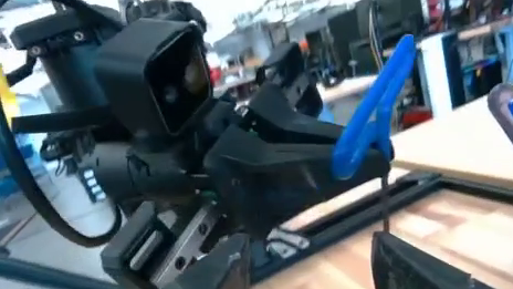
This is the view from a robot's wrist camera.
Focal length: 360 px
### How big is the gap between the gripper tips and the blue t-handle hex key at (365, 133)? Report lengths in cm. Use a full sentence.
The separation between the fingertips and the blue t-handle hex key at (365, 133) measures 6.6 cm.

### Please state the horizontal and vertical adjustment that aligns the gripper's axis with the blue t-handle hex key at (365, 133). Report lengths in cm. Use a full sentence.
The alignment correction needed for the blue t-handle hex key at (365, 133) in the tool frame is 2.6 cm to the right and 2.3 cm up.

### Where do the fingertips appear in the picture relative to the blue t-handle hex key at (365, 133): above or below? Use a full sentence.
In the picture, the fingertips are below the blue t-handle hex key at (365, 133).

